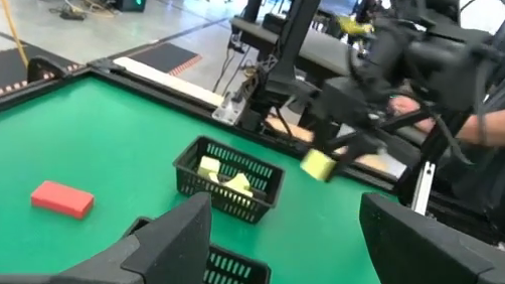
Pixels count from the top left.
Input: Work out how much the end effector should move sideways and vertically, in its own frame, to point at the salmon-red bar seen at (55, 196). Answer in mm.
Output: left: 257 / down: 132
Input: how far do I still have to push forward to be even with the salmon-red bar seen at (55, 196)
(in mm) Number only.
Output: 261
